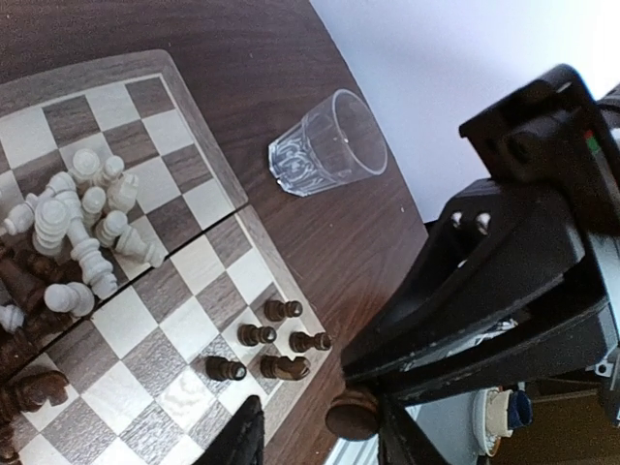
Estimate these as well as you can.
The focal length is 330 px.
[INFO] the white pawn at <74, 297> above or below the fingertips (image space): Above.
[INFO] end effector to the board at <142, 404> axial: 32 mm.
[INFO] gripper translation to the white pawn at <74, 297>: 106 mm left; 19 mm up; 27 mm forward.
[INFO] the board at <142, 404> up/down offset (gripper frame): 54 mm down.
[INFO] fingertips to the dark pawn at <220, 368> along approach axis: 68 mm.
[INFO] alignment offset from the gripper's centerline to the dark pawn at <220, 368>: 60 mm left; 55 mm down.
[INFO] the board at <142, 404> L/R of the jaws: Left.
